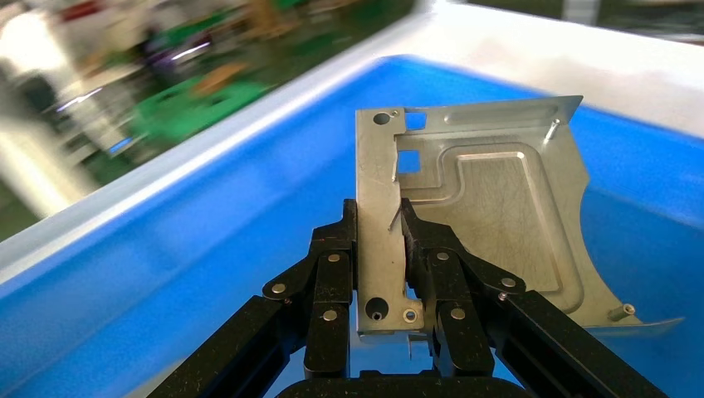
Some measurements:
### what is distance of the point at <337, 249> to the camera
12.9 cm

### how about the point at <378, 293>, is it farther than 30 cm from the camera
True or false?
false

### Please report the distance between the lens and the point at <366, 287>.
14.5 cm

### What distance separates the point at <379, 233> from the camera?
15.8 cm

